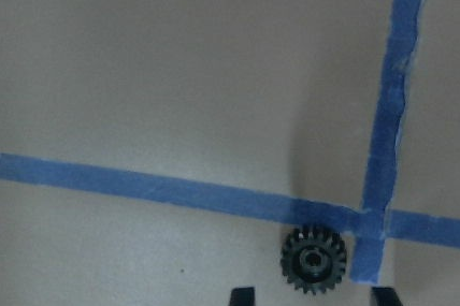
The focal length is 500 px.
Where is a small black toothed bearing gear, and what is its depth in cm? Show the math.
Pixel: (314, 250)
Edge pixels: (310, 291), (317, 227)
Size in pixels = sqrt((317 - 310)**2 + (291 - 227)**2) = 64 px
True size ~ 2.1 cm
Distance from the camera = focal length * true size / size in pixels = 500 * 2.1 / 64 = 16.4 cm
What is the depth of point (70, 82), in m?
0.174
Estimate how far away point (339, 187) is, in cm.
16.7
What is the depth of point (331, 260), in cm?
16.4
